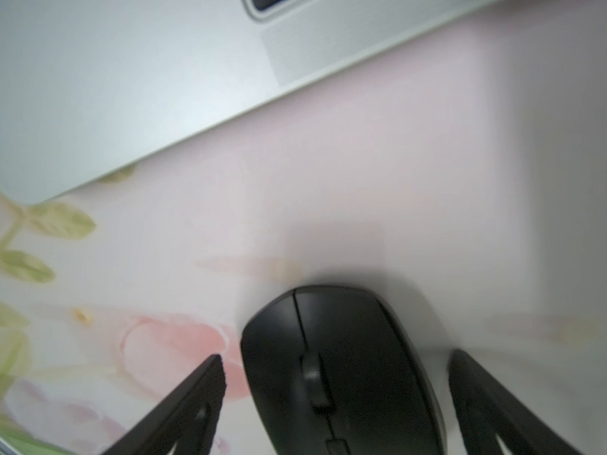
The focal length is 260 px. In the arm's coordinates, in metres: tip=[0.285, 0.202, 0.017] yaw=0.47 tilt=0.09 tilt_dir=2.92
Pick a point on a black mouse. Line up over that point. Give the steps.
Black mouse: at (342, 392)
Going straight down, the gripper lands at: (336, 367)
Offset right in the picture ≈ 0.002 m
Offset up in the picture ≈ 0.013 m (as if seen from straight overhead; perspective puts the point's pixel below the landing spot)
Picture right, in the arm's axes = (cos(yaw), sin(yaw)) = (cos(0.47), sin(0.47)) = (0.892, 0.453)
Picture up, in the arm's axes = (-sin(yaw), cos(yaw)) = (-0.453, 0.892)
Move = offset right × picture right + offset up × picture up = 0.002 × (0.892, 0.453) + 0.013 × (-0.453, 0.892) = (-0.004, 0.013) m
New position = tip + move = (0.285, 0.202) + (-0.004, 0.013) = (0.281, 0.215) m
Distance to move = √((-0.004)² + 0.013²) = 0.014 m
Lined up before moving (within 0.02 m)? 0.014 < 0.02, so yes
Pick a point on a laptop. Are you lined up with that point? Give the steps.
Laptop: at (101, 79)
Going straight down, the gripper lands at: (336, 367)
Offset right in the picture ≈ -0.062 m
Offset up in the picture ≈ 0.088 m
Picture right, in the arm's axes = (cos(yaw), sin(yaw)) = (cos(0.47), sin(0.47)) = (0.892, 0.453)
Picture up, in the arm's axes = (-sin(yaw), cos(yaw)) = (-0.453, 0.892)
Move = offset right × picture right + offset up × picture up = -0.062 × (0.892, 0.453) + 0.088 × (-0.453, 0.892) = (-0.095, 0.050) m
New position = tip + move = (0.285, 0.202) + (-0.095, 0.050) = (0.190, 0.252) m
Distance to move = √((-0.095)² + 0.050²) = 0.107 m
Lined up (within 0.02 m)? 0.107 ≥ 0.02, so no
